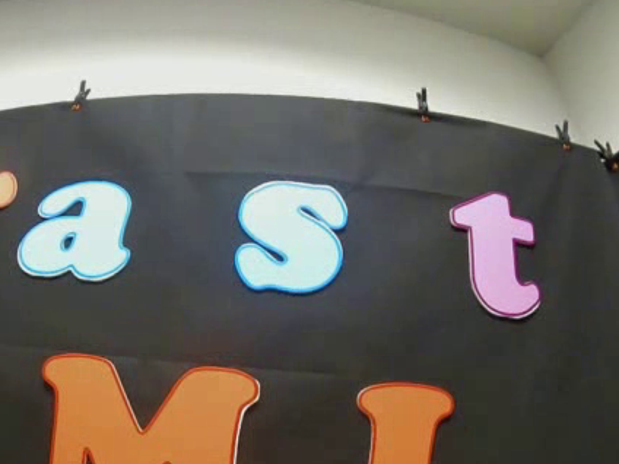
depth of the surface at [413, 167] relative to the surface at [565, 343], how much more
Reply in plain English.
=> 14.8 centimeters more distance.
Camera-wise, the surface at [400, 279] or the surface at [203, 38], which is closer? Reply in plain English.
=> Looks like the surface at [400, 279].
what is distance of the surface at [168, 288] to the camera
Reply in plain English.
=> Roughly 74.1 centimeters from the viewpoint.
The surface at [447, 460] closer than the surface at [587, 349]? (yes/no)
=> yes
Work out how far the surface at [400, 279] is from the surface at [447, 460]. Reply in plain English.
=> 34.2 centimeters
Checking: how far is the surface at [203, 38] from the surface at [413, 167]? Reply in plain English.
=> Looks like 135.2 centimeters.
